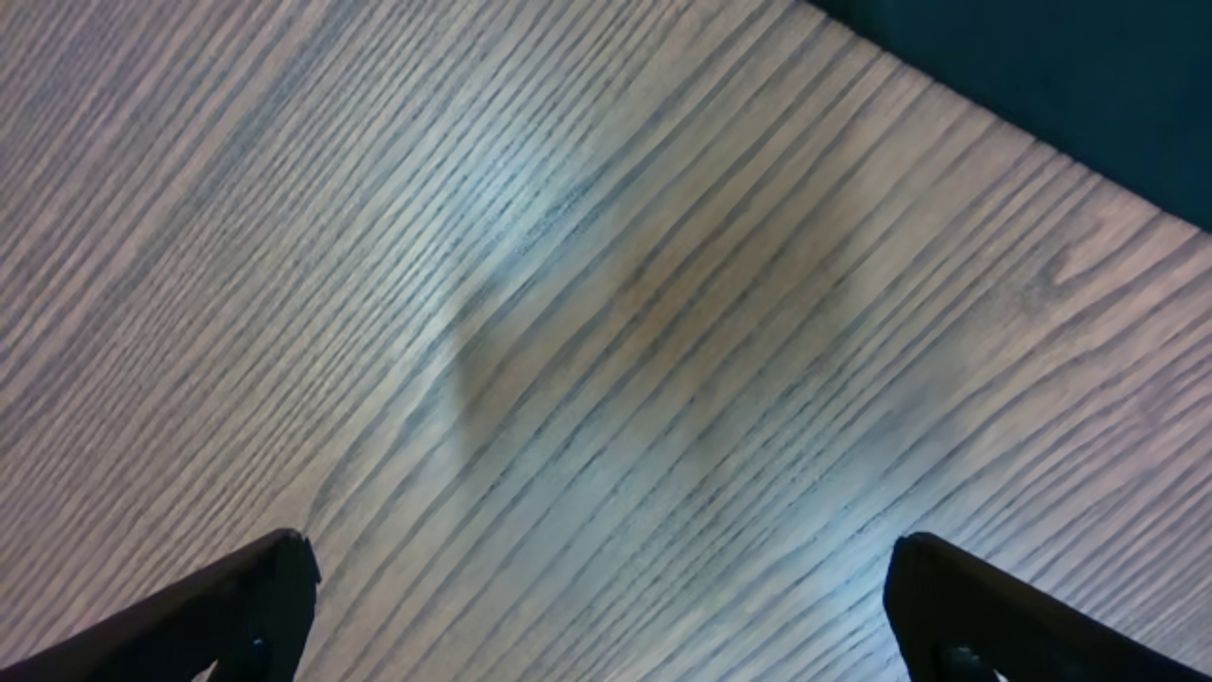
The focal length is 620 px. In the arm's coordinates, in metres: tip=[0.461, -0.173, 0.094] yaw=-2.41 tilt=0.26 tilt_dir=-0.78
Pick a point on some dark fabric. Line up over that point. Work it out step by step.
Dark fabric: at (1087, 69)
Going straight down, the gripper lands at: (606, 399)
Error right in the picture ≈ 0.132 m
Error up in the picture ≈ 0.096 m
Picture right, in the arm's axes = (cos(yaw), sin(yaw)) = (cos(-2.41), sin(-2.41)) = (-0.744, -0.668)
Picture up, in the arm's axes = (-sin(yaw), cos(yaw)) = (0.668, -0.744)
Move = error right · picture right + error up · picture up = 0.132 · (-0.744, -0.668) + 0.096 · (0.668, -0.744) = (-0.034, -0.160) m
Target = tip + move = (0.461, -0.173) + (-0.034, -0.160) = (0.427, -0.333) m
Length of the move = √((-0.034)² + (-0.160)²) = 0.164 m
Lined up already (within 0.02 m)? 0.164 ≥ 0.02, so no
